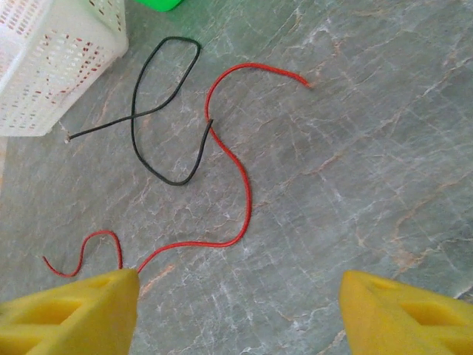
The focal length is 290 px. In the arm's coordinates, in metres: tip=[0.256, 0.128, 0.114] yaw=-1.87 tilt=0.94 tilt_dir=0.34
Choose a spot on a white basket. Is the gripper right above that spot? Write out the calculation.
White basket: at (58, 44)
Spot straight below the gripper: (348, 268)
Gap right in the picture ≈ -0.278 m
Gap up in the picture ≈ 0.239 m
Picture right, in the arm's axes = (cos(yaw), sin(yaw)) = (cos(-1.87), sin(-1.87)) = (-0.295, -0.956)
Picture up, in the arm's axes = (-sin(yaw), cos(yaw)) = (0.956, -0.295)
Move = gap right × picture right + gap up × picture up = -0.278 × (-0.295, -0.956) + 0.239 × (0.956, -0.295) = (0.310, 0.195) m
Goal = tip + move = (0.256, 0.128) + (0.310, 0.195) = (0.566, 0.323) m
Length of the move = √(0.310² + 0.195²) = 0.366 m
Lined up (within 0.02 m)? 0.366 ≥ 0.02, so no
